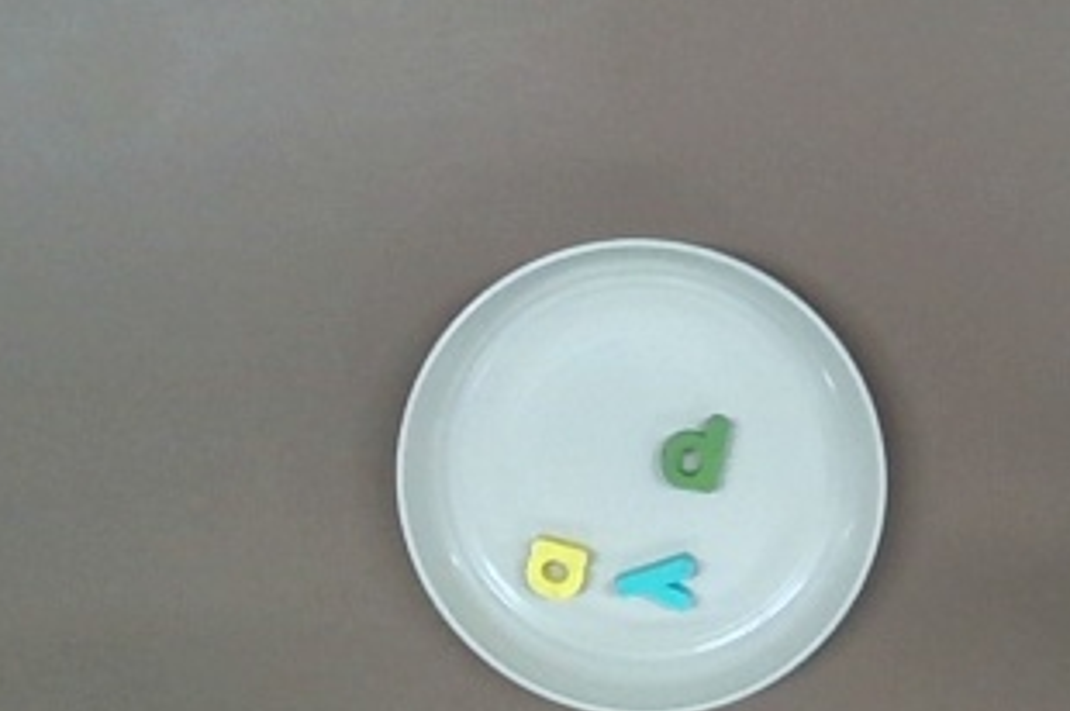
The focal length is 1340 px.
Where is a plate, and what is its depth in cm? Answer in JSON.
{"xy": [640, 405], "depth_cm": 55.6}
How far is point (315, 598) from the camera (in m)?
0.583
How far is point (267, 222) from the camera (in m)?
0.562
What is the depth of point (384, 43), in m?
0.549
